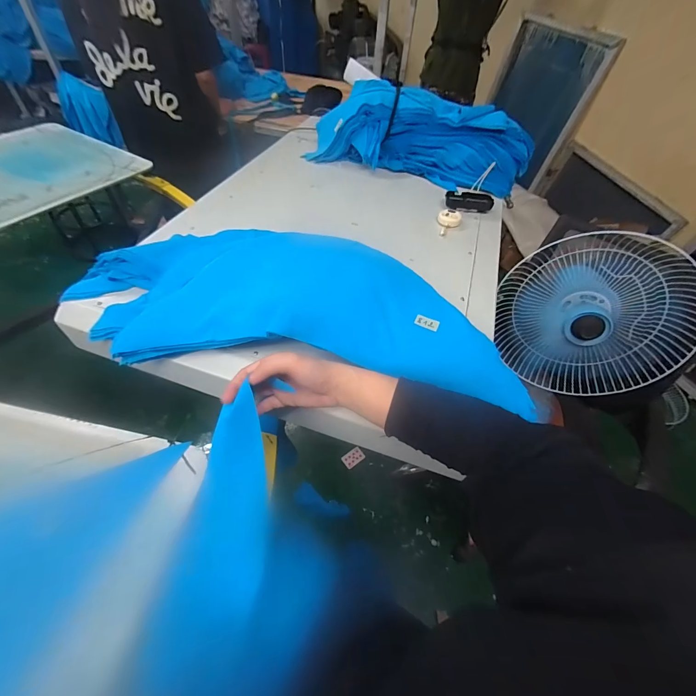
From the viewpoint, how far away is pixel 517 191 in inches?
87.31

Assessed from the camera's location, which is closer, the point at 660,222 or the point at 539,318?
the point at 539,318

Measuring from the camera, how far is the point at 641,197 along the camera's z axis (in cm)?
183.1

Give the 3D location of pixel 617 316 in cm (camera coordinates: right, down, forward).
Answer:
(54.8, -6.5, 67.4)

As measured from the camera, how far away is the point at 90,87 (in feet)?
5.380

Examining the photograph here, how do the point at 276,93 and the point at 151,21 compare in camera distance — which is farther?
the point at 276,93

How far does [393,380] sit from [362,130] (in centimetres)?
79.4

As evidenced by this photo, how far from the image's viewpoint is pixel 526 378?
776 millimetres

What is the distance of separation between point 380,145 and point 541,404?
0.841 meters

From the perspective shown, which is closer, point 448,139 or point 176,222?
point 176,222

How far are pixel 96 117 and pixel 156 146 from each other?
28.71 inches

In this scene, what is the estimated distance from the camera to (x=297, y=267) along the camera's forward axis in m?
0.538

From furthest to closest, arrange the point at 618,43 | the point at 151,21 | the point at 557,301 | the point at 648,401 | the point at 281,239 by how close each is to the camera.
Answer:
the point at 618,43 → the point at 151,21 → the point at 648,401 → the point at 557,301 → the point at 281,239

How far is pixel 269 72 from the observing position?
1874 mm

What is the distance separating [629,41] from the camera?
1647 mm

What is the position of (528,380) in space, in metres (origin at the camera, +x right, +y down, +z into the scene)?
(0.416, 0.076, 0.764)

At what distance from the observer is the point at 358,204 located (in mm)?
814

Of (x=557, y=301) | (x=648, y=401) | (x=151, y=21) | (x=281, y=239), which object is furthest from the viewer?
(x=151, y=21)

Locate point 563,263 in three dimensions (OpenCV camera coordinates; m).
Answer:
(0.434, -0.171, 0.666)

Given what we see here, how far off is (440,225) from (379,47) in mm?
898

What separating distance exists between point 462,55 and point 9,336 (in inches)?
100.95

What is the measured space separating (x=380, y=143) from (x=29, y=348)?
1.563m

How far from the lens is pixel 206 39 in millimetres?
1174
